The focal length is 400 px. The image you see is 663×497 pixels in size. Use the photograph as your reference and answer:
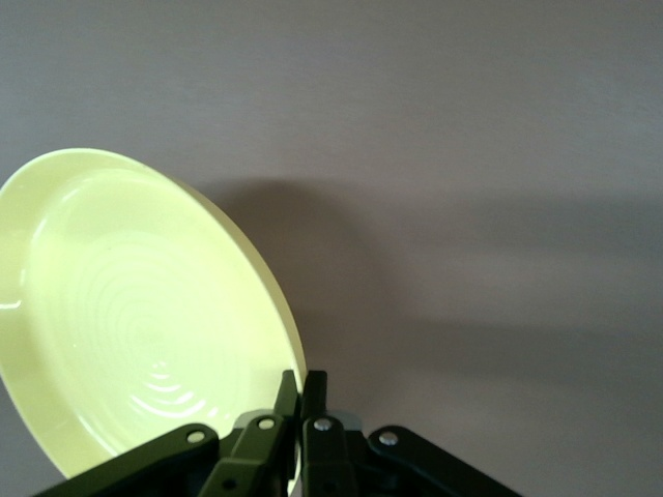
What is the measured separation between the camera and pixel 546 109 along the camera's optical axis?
0.703 ft

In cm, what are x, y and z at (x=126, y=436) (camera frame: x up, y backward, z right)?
(-9.3, -19.7, -10.3)

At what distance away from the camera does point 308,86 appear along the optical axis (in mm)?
233

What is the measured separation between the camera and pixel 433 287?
0.246 m

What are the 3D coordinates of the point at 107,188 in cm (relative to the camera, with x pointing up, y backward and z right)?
(2.4, -15.9, -9.0)

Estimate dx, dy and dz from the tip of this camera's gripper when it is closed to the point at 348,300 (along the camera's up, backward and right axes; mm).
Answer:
(27, -94, 20)

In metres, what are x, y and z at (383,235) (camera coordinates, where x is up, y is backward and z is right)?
(0.009, -0.244, 0.030)

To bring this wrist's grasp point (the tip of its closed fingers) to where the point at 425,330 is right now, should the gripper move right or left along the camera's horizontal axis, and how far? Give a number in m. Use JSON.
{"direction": "right", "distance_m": 0.068}

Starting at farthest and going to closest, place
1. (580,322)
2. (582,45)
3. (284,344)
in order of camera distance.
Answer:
(580,322) → (582,45) → (284,344)

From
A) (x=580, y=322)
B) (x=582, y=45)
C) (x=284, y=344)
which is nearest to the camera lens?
(x=284, y=344)

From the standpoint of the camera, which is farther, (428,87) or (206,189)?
(206,189)

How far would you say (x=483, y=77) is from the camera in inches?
8.52

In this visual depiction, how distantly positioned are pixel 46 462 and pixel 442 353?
1.132 ft

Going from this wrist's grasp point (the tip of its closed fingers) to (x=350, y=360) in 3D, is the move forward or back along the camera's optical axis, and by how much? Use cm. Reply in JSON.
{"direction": "forward", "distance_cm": 10.2}

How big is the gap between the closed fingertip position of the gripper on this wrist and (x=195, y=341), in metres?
0.053

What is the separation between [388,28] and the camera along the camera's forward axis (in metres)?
0.219

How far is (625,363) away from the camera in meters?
0.236

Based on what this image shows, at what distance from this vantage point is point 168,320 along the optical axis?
0.171 metres

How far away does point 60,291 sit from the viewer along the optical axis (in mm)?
183

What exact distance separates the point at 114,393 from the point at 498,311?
0.214 metres

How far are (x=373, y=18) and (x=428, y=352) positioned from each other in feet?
0.658

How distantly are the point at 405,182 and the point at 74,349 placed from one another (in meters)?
0.194

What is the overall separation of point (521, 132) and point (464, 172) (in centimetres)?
3.6

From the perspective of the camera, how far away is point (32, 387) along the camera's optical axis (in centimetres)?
19.5

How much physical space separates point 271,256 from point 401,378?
117 millimetres

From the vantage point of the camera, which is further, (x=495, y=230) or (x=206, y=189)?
(x=206, y=189)

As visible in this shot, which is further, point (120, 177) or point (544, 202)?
point (544, 202)
